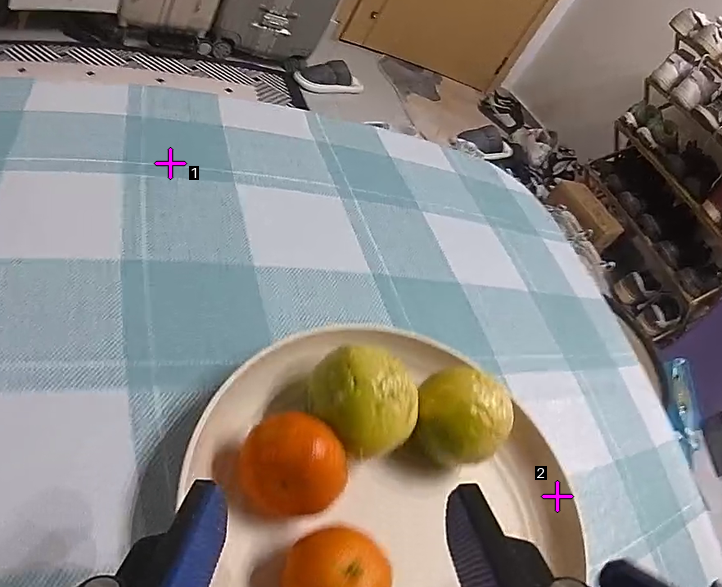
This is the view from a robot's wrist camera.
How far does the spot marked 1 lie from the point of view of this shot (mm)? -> 341 millimeters
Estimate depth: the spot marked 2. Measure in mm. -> 264 millimeters
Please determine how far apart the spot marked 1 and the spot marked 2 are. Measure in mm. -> 341 millimeters
